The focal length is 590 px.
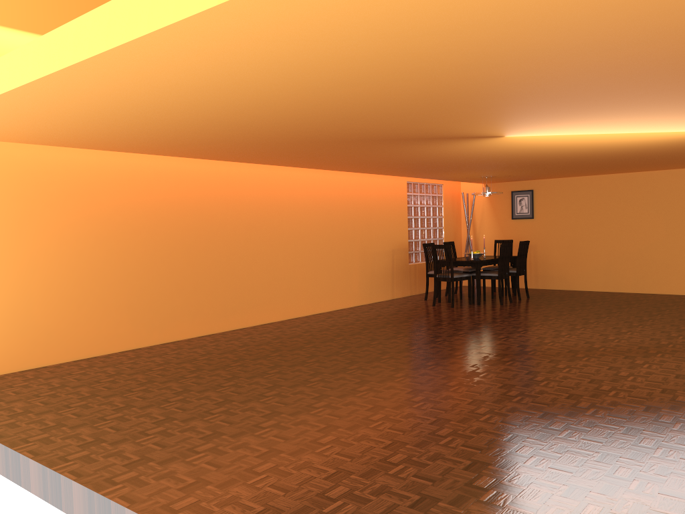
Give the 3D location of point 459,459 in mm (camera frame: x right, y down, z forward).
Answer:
(519, 899, 2635)

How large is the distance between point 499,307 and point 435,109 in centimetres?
446

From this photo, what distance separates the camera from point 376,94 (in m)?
3.02

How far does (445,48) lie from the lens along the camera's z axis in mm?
2268

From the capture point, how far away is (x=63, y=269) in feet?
16.1

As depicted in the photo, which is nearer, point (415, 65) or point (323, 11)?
point (323, 11)

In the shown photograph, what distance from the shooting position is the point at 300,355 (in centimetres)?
494

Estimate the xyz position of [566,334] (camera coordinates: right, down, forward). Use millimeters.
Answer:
(2070, 719, 5472)

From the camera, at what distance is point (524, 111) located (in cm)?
359

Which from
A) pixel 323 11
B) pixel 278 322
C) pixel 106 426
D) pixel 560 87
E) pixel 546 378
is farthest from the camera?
pixel 278 322

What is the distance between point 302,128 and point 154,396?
1994mm

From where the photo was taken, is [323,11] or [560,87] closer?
[323,11]

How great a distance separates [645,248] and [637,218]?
1.45 feet

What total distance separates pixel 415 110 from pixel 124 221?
3.06 metres

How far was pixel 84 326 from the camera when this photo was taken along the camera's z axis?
504 cm

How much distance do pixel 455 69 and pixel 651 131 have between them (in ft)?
8.94

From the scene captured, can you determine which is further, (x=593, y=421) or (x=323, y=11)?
(x=593, y=421)

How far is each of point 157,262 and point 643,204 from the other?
6630 millimetres

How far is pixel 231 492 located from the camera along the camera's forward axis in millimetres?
2366

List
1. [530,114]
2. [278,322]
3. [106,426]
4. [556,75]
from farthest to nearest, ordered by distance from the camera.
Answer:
[278,322], [530,114], [106,426], [556,75]

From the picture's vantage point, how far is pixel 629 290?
28.0ft

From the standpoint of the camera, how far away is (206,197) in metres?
6.01

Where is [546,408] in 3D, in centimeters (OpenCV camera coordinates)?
(114, 85, 332)
